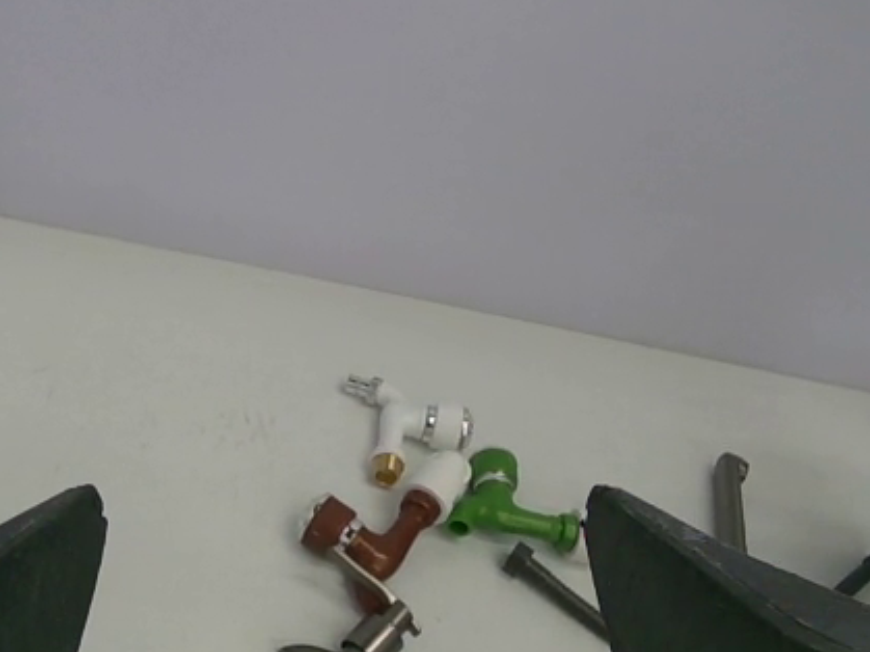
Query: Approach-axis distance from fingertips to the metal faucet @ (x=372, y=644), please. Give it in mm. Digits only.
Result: 111
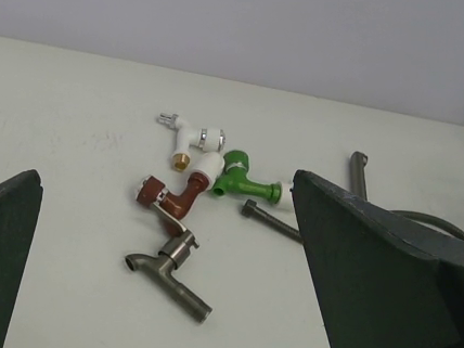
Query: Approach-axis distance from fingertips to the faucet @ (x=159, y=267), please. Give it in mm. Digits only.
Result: 96
